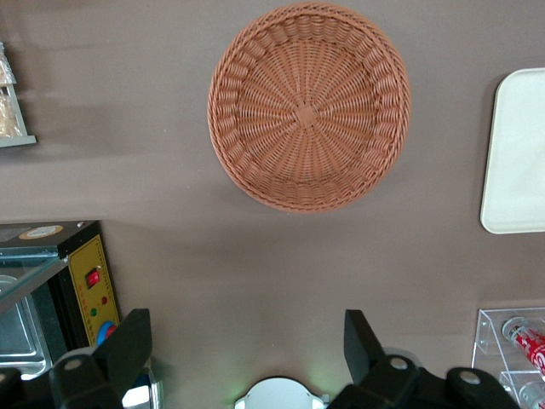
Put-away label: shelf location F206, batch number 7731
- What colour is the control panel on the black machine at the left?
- Yellow
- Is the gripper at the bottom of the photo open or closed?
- It is open
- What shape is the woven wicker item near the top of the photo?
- The woven wicker item is round.
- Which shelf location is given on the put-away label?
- The shelf location is F206.
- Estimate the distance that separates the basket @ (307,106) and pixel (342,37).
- about 106 millimetres
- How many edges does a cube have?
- A cube has twelve edges.
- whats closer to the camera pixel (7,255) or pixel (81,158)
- pixel (7,255)
